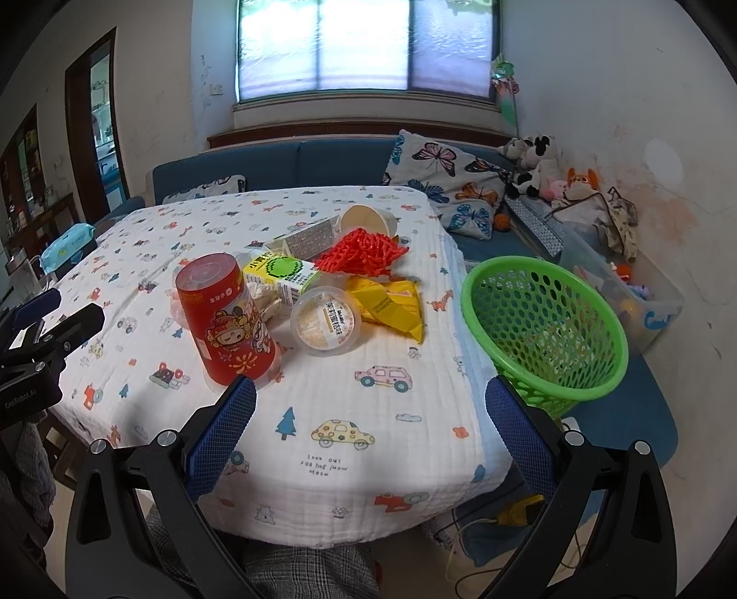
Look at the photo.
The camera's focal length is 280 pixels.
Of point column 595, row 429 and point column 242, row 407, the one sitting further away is point column 595, row 429.
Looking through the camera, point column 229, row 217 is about 0.578 m away.
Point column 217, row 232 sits 0.517 m from the camera.
